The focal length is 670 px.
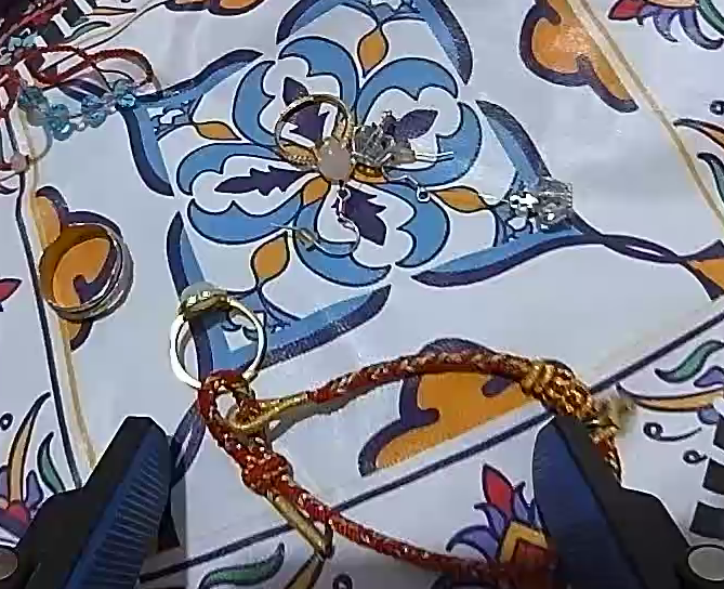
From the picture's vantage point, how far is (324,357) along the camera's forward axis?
0.419 feet

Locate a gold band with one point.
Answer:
(84,263)

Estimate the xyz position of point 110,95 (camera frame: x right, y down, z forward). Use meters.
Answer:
(-0.066, -0.052, 0.162)

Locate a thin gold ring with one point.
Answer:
(213, 330)

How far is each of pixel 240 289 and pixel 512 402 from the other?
0.058 metres

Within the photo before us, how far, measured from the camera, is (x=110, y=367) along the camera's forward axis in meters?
0.130

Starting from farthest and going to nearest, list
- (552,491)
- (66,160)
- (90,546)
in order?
(66,160) > (552,491) > (90,546)

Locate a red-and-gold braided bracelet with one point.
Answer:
(421, 448)

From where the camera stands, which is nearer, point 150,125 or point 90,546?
point 90,546

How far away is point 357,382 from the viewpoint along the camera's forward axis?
0.125m

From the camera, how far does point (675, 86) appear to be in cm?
13.8

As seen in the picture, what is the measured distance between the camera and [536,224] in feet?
0.455

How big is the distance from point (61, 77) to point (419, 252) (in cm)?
11.4

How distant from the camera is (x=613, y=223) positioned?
0.448 feet

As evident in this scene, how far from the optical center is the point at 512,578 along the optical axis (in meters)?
0.108

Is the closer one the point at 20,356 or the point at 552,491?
the point at 552,491

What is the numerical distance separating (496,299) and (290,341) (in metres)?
0.041

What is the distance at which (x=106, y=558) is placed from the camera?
84 mm

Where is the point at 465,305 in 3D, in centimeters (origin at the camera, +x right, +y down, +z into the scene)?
(2.0, 0.2, 13.1)

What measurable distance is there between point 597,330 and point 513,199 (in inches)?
1.35
